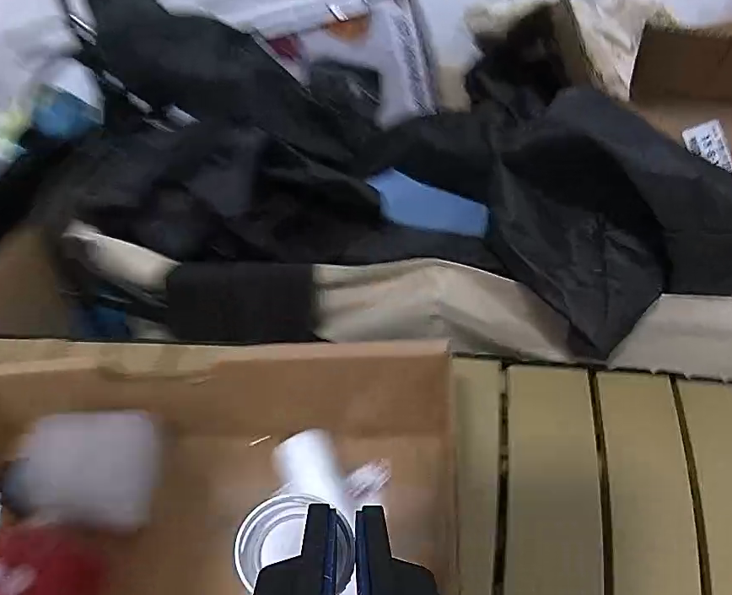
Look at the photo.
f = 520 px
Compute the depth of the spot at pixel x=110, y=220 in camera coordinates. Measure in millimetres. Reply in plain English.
Its depth is about 468 mm.

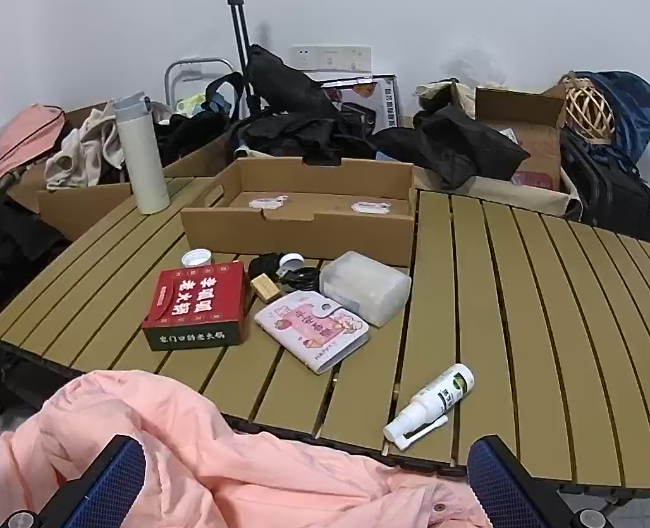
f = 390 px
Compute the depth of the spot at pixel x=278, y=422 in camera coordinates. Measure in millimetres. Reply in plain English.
Its depth is about 306 mm.

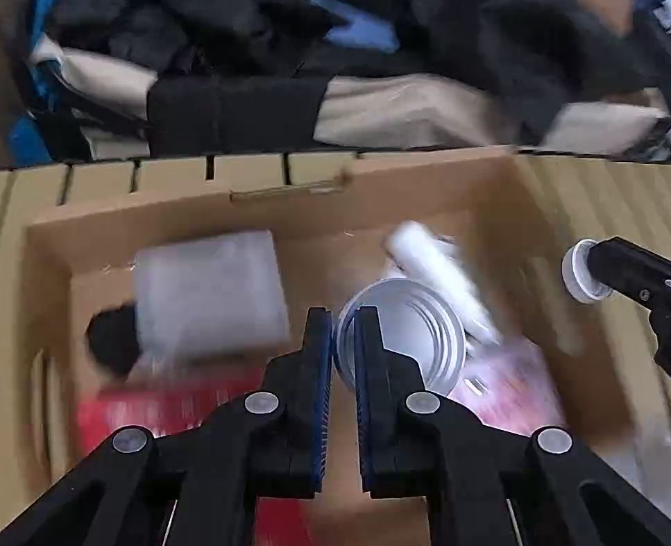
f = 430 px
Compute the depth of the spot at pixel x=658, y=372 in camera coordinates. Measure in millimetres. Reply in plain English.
Its depth is about 291 mm.

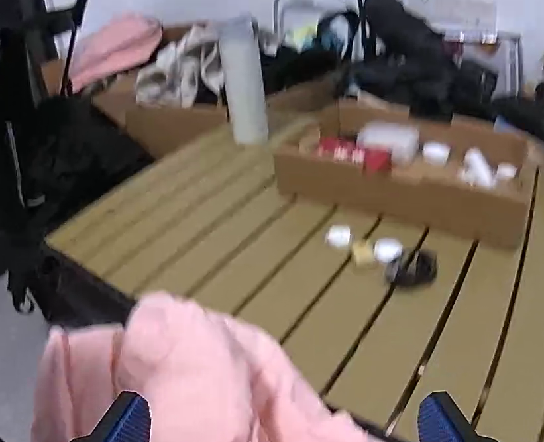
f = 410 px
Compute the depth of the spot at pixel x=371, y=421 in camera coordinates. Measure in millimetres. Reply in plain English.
Its depth is about 266 mm.

